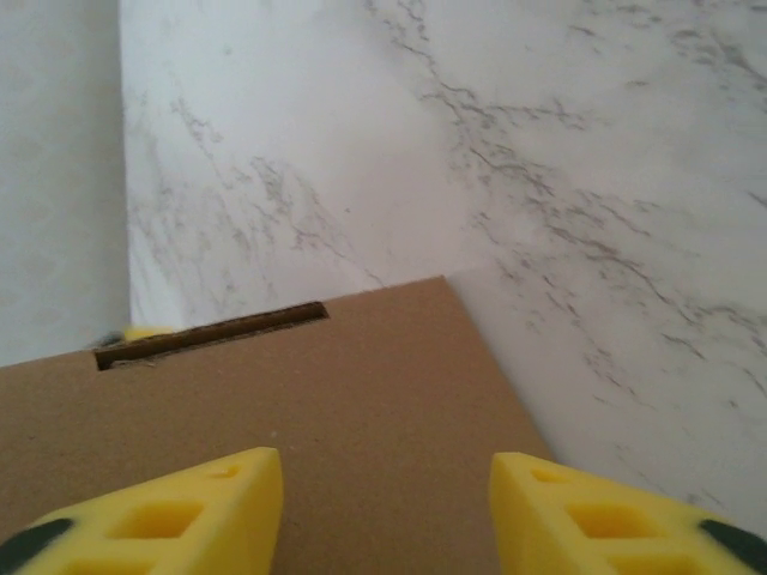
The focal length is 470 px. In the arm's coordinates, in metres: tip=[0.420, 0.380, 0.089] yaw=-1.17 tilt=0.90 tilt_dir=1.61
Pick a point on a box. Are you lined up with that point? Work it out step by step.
Box: at (379, 394)
Spot straight below the gripper: (572, 389)
Offset right in the picture ≈ -0.025 m
Offset up in the picture ≈ 0.004 m
Picture right, in the arm's axes = (cos(yaw), sin(yaw)) = (cos(-1.17), sin(-1.17)) = (0.390, -0.921)
Picture up, in the arm's axes = (-sin(yaw), cos(yaw)) = (0.921, 0.390)
Move = offset right × picture right + offset up × picture up = -0.025 × (0.390, -0.921) + 0.004 × (0.921, 0.390) = (-0.006, 0.025) m
Goal = tip + move = (0.420, 0.380) + (-0.006, 0.025) = (0.414, 0.405) m
Distance to move = √((-0.006)² + 0.025²) = 0.026 m
Lined up (within 0.02 m)? 0.026 ≥ 0.02, so no
